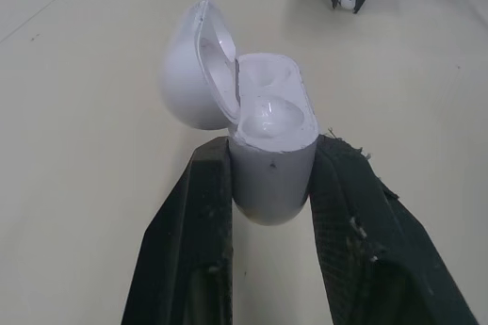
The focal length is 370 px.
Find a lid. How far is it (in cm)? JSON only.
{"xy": [200, 91], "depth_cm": 8.6}
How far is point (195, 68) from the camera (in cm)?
8.4
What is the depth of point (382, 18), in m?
0.311
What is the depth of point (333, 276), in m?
0.072
